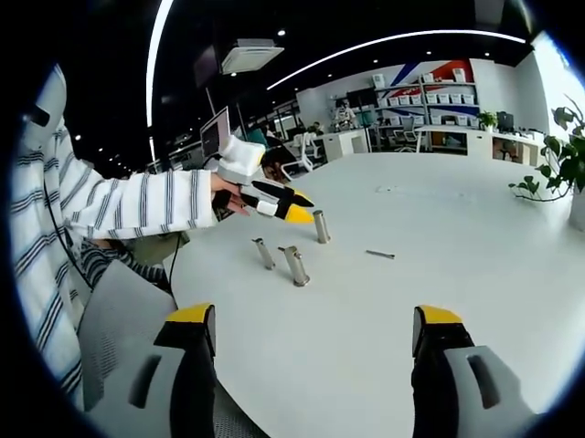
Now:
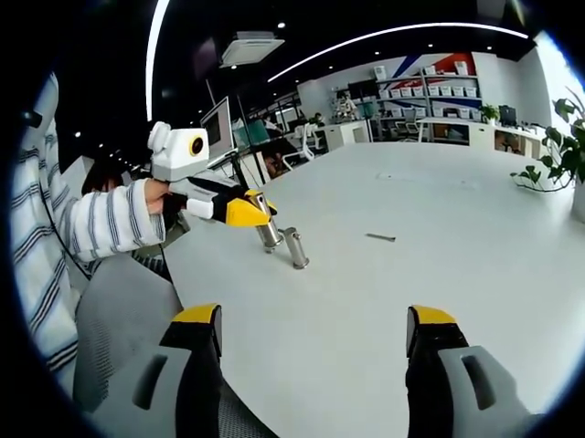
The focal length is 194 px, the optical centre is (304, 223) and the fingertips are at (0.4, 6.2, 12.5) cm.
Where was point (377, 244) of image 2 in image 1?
[377, 261]
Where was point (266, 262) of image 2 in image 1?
[266, 279]
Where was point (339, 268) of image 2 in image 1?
[339, 286]
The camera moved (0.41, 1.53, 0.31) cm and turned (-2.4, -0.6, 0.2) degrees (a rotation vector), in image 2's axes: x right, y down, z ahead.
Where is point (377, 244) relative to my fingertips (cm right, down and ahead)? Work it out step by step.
In image 1: (377, 261)
Lens distortion: small
With the camera's turn undone = (377, 261) rotated by (2.4, 0.6, -0.2) degrees = (379, 253)
Parallax in y = 253 - 244 = 9 px, too small to triangulate
Depth by eye: about 29.3 cm
Right of the camera: about 11.6 cm
Down from the camera: about 3.3 cm
From the fingertips = (right, down, depth) - fingertips = (11.6, 3.3, 29.3) - (0.4, 6.2, 12.5) = (11.2, -2.9, 16.8) cm
Between the fingers? no
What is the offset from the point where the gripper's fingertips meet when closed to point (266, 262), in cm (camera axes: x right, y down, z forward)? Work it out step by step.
In image 1: (266, 279)
Lens distortion: small
With the camera's turn undone = (266, 279) rotated by (2.4, 0.6, -0.2) degrees = (269, 270)
Parallax in y = 270 - 262 = 8 px, too small to triangulate
Depth by eye: about 32.9 cm
Right of the camera: about -6.7 cm
Down from the camera: about 6.7 cm
From the fingertips = (right, down, depth) - fingertips = (-6.7, 6.7, 32.9) - (0.4, 6.2, 12.5) = (-7.1, 0.5, 20.4) cm
Between the fingers? no
